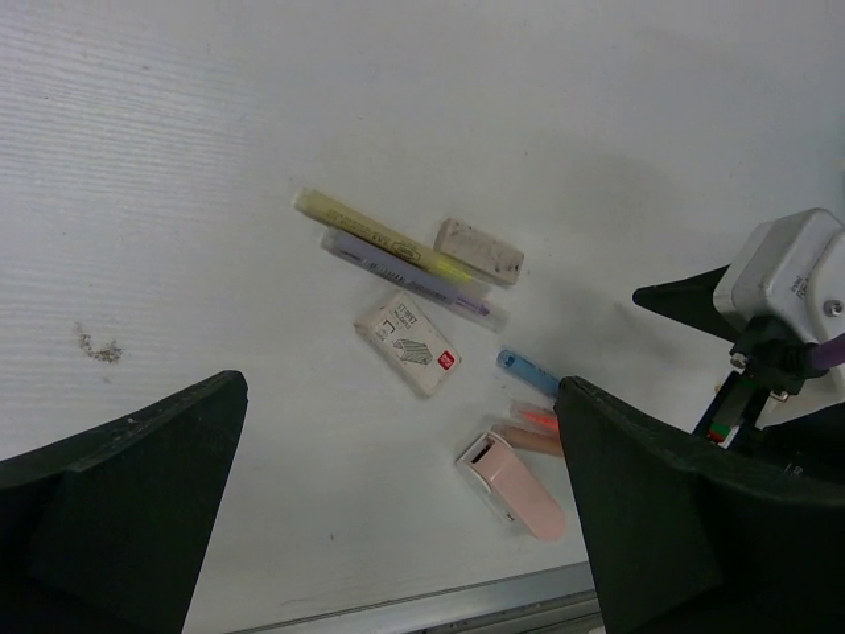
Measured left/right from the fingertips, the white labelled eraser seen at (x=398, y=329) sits 0.005 m left.
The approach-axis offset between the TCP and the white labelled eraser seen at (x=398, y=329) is 0.088 m.
